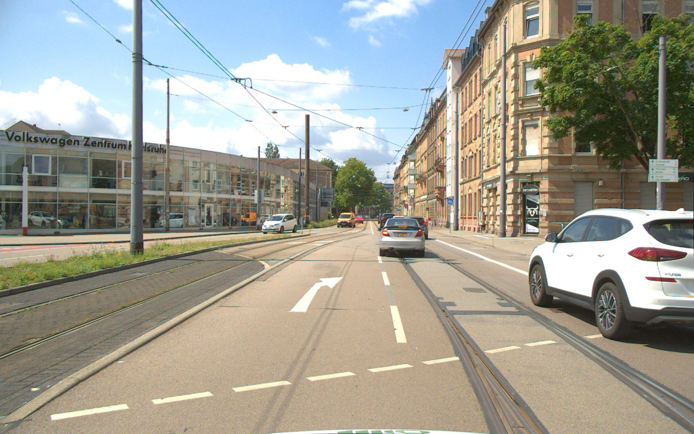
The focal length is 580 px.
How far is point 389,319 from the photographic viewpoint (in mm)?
8897

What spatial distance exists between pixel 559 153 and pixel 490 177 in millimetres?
9299

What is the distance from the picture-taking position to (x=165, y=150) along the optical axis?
50858 mm

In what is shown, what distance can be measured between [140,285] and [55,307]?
3046 mm

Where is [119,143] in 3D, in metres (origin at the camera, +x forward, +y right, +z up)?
(47.62, -19.01, 5.41)

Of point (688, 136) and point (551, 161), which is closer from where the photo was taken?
point (688, 136)

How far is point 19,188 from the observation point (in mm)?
45991

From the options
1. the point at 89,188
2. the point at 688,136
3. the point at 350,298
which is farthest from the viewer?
the point at 89,188

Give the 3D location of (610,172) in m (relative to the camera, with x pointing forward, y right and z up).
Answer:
(35.49, 15.67, 2.38)

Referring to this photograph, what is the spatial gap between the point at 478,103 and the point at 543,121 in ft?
45.8

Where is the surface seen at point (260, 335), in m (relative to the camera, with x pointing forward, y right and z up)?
(7.57, -1.20, -1.51)

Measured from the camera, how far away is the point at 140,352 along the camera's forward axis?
6.41m

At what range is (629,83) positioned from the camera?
91.7 ft

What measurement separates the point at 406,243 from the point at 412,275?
5.31 meters

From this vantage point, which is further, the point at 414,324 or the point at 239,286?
the point at 239,286

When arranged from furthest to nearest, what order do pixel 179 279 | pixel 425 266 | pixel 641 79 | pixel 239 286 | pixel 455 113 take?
1. pixel 455 113
2. pixel 641 79
3. pixel 425 266
4. pixel 179 279
5. pixel 239 286

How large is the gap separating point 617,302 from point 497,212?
34744 millimetres

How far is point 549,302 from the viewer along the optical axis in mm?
9852

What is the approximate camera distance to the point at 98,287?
1245 centimetres

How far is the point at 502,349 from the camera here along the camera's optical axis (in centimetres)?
696

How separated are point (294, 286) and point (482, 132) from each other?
3806cm

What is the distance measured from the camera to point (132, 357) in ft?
20.2

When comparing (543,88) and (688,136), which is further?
(543,88)
